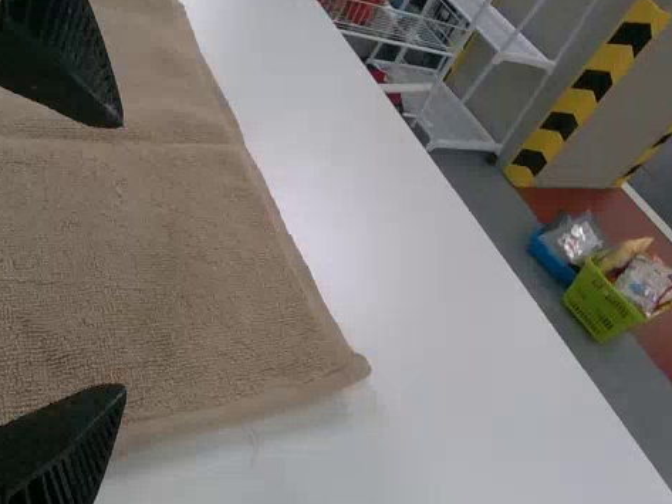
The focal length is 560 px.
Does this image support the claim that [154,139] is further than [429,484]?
Yes

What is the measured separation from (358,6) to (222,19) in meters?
1.35

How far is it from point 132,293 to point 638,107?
2.41 metres

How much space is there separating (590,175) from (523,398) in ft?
8.07

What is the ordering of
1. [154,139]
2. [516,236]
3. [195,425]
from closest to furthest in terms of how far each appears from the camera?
[195,425]
[154,139]
[516,236]

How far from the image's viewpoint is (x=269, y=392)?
268 millimetres

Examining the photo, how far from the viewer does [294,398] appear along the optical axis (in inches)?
10.69

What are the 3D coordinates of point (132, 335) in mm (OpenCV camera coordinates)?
(-94, 39, 258)

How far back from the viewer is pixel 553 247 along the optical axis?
1973 millimetres

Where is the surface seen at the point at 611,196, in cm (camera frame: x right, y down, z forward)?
(132.9, -26.8, 268.0)

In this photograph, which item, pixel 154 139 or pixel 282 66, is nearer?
pixel 154 139

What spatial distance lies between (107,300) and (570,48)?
2146 mm

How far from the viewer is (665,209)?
2862mm

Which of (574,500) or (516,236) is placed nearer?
(574,500)

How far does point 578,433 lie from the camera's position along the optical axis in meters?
0.33

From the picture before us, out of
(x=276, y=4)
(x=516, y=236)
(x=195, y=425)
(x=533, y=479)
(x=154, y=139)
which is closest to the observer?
(x=195, y=425)

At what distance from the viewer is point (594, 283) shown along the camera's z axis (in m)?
1.77

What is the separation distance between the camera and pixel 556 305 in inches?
73.71

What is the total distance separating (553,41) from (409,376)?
209.0 cm

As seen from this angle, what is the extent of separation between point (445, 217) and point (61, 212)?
268 mm

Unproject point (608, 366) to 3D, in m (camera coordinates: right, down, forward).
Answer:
(0.862, 0.365, 1.754)

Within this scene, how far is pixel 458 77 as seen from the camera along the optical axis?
2386 millimetres

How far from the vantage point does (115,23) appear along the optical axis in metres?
0.43
